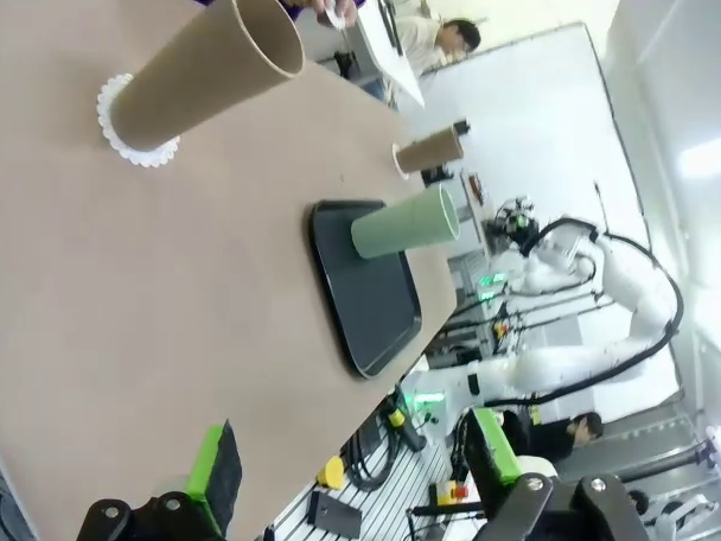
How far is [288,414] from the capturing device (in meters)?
0.428

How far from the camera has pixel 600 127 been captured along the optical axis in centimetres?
262.4

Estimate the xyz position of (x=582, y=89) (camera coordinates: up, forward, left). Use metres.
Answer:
(1.307, 2.623, -1.593)

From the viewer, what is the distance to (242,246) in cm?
43.5

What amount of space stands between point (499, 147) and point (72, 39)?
116.45 inches

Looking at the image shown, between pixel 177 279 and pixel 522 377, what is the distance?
851 millimetres

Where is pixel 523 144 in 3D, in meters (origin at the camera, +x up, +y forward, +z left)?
(0.897, 2.810, -1.150)

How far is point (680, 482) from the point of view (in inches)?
86.12

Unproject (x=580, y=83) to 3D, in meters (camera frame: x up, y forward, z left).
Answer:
(1.351, 2.619, -1.578)

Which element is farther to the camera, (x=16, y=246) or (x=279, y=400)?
(x=279, y=400)

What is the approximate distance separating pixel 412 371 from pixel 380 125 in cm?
64.1

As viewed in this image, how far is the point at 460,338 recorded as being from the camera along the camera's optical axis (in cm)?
233.8

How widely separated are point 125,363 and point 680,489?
3389mm

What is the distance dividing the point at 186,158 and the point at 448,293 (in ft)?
2.974

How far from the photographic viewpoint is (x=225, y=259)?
40.7 cm

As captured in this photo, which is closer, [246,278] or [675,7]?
[246,278]

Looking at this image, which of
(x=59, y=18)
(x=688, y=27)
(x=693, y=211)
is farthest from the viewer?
(x=693, y=211)

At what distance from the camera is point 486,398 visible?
1008 mm

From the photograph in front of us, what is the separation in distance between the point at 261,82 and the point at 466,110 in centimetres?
296.4

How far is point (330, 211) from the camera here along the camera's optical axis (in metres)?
0.636

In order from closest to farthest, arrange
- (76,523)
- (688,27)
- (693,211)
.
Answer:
(76,523) < (688,27) < (693,211)

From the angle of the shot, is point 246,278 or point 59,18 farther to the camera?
point 246,278

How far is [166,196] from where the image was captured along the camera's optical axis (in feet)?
1.159
